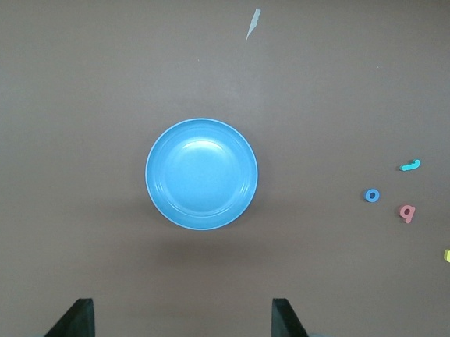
The estimated width of the blue plate @ x=201, y=169 is 20 cm.
Seen from the camera, the blue plate @ x=201, y=169 lies at a depth of 55 cm.
